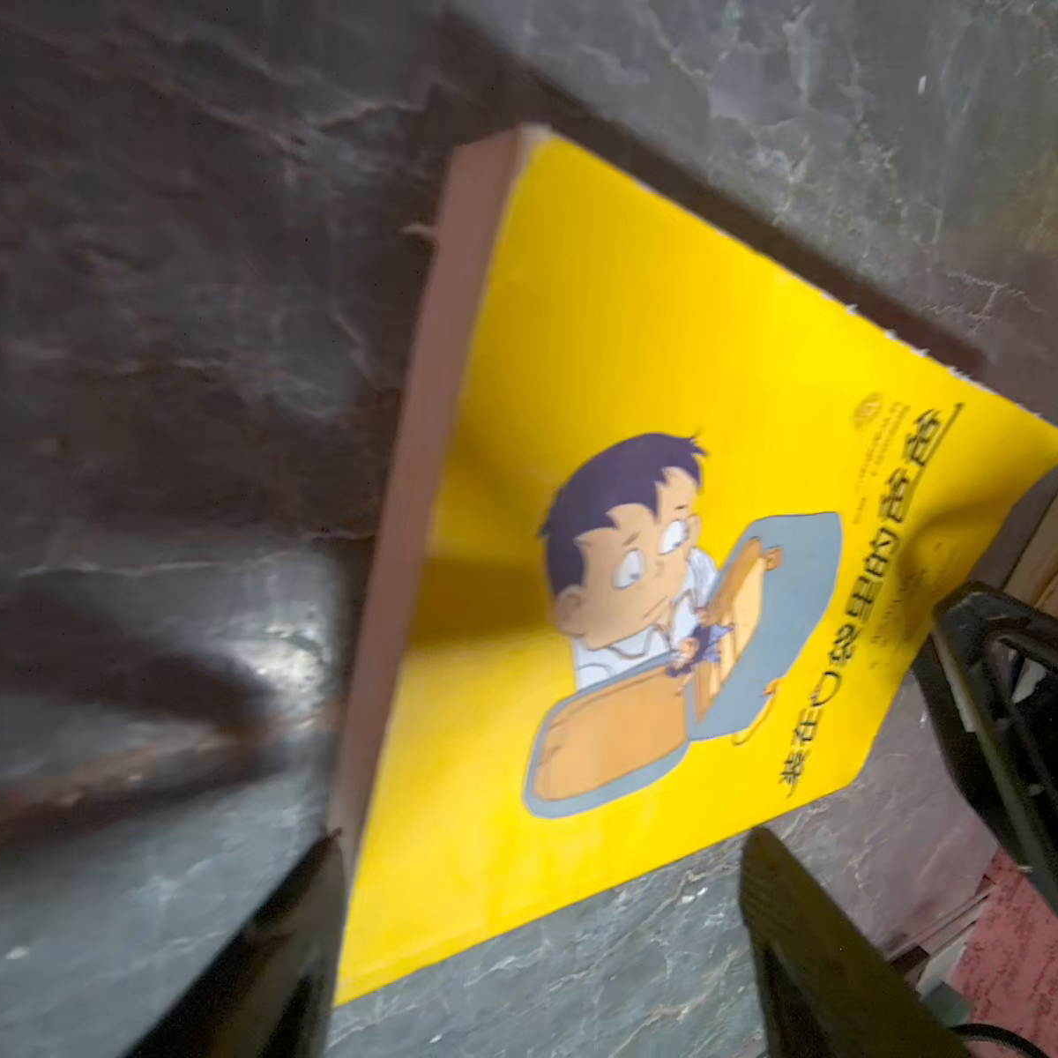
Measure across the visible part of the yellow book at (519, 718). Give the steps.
Real size ~ 15.5 cm
Edges: (356, 996), (783, 269)
Size in the image = sqrt((783 - 356)**2 + (996 - 269)**2) = 843 px
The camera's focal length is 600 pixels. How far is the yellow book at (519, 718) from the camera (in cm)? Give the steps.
Depth = focal length * real size / size in the image = 600 * 15.5 / 843 = 11.0 cm
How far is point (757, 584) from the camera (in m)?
0.144
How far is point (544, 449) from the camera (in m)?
0.095
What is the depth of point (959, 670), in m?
0.162
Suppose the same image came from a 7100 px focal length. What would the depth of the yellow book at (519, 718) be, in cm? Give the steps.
Depth = focal length * real size / size in the image = 7100 * 15.5 / 843 = 130.5 cm
